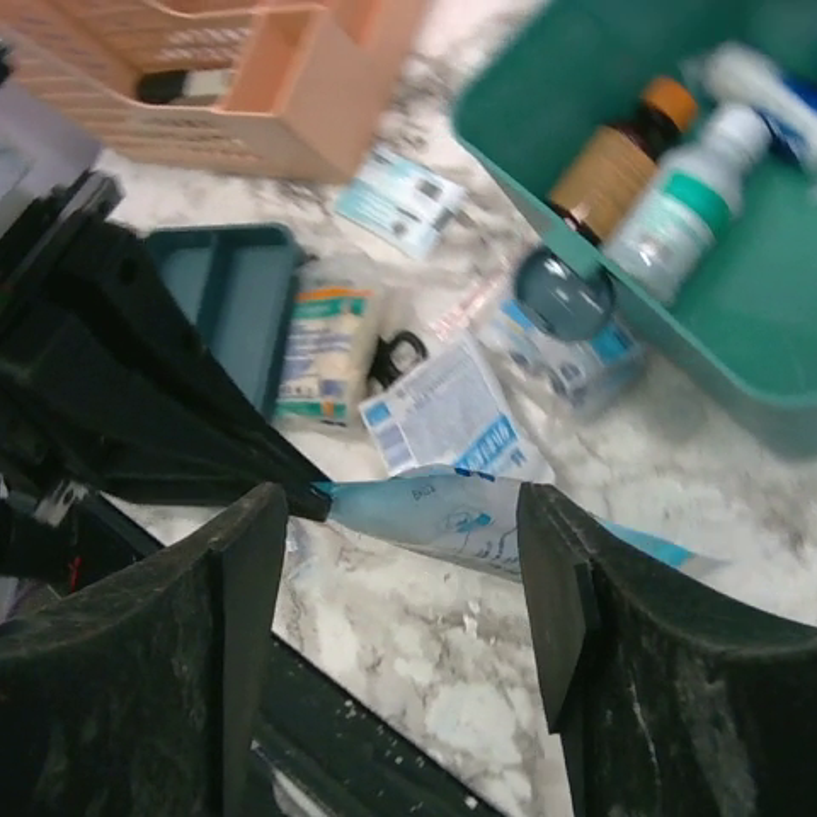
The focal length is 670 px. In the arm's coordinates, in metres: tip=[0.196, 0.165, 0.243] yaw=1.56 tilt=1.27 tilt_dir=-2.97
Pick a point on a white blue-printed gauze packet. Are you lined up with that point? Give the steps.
White blue-printed gauze packet: pixel (450, 514)
Where the gripper would land if lowered straight down: (638, 580)
Offset right in the picture ≈ -0.028 m
Offset up in the picture ≈ 0.012 m
Picture right, in the arm's axes = (cos(yaw), sin(yaw)) = (cos(1.56), sin(1.56)) = (0.011, 1.000)
Picture up, in the arm's axes = (-sin(yaw), cos(yaw)) = (-1.000, 0.011)
Move = offset right × picture right + offset up × picture up = -0.028 × (0.011, 1.000) + 0.012 × (-1.000, 0.011) = (-0.012, -0.028) m
Goal = tip + move = (0.196, 0.165) + (-0.012, -0.028) = (0.184, 0.137) m
Distance to move = √((-0.012)² + (-0.028)²) = 0.030 m
Lined up (within 0.02 m)? 0.030 ≥ 0.02, so no
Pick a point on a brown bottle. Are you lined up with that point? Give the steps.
Brown bottle: pixel (593, 196)
Where the gripper would land if lowered straight down: (638, 580)
Offset right in the picture ≈ 0.010 m, ignoring height (the point only appears left of the landing spot because of the viewpoint)
Offset up in the picture ≈ 0.194 m
Picture right, in the arm's axes = (cos(yaw), sin(yaw)) = (cos(1.56), sin(1.56)) = (0.011, 1.000)
Picture up, in the arm's axes = (-sin(yaw), cos(yaw)) = (-1.000, 0.011)
Move = offset right × picture right + offset up × picture up = 0.010 × (0.011, 1.000) + 0.194 × (-1.000, 0.011) = (-0.194, 0.012) m
Goal = tip + move = (0.196, 0.165) + (-0.194, 0.012) = (0.002, 0.177) m
Distance to move = √((-0.194)² + 0.012²) = 0.194 m
Lined up (within 0.02 m)? 0.194 ≥ 0.02, so no
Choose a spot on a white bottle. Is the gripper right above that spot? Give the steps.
White bottle: pixel (691, 199)
Where the gripper would land if lowered straight down: (638, 580)
Offset right in the picture ≈ 0.058 m
Offset up in the picture ≈ 0.174 m
Picture right, in the arm's axes = (cos(yaw), sin(yaw)) = (cos(1.56), sin(1.56)) = (0.011, 1.000)
Picture up, in the arm's axes = (-sin(yaw), cos(yaw)) = (-1.000, 0.011)
Move = offset right × picture right + offset up × picture up = 0.058 × (0.011, 1.000) + 0.174 × (-1.000, 0.011) = (-0.173, 0.060) m
Goal = tip + move = (0.196, 0.165) + (-0.173, 0.060) = (0.023, 0.225) m
Distance to move = √((-0.173)² + 0.060²) = 0.183 m
Lined up (within 0.02 m)? 0.183 ≥ 0.02, so no
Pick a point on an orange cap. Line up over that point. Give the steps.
Orange cap: pixel (664, 94)
Where the gripper would land if lowered straight down: (638, 580)
Offset right in the picture ≈ 0.053 m
Offset up in the picture ≈ 0.247 m
Picture right, in the arm's axes = (cos(yaw), sin(yaw)) = (cos(1.56), sin(1.56)) = (0.011, 1.000)
Picture up, in the arm's axes = (-sin(yaw), cos(yaw)) = (-1.000, 0.011)
Move = offset right × picture right + offset up × picture up = 0.053 × (0.011, 1.000) + 0.247 × (-1.000, 0.011) = (-0.246, 0.056) m
Goal = tip + move = (0.196, 0.165) + (-0.246, 0.056) = (-0.050, 0.221) m
Distance to move = √((-0.246)² + 0.056²) = 0.252 m
Lined up before moving (within 0.02 m)? 0.252 ≥ 0.02, so no
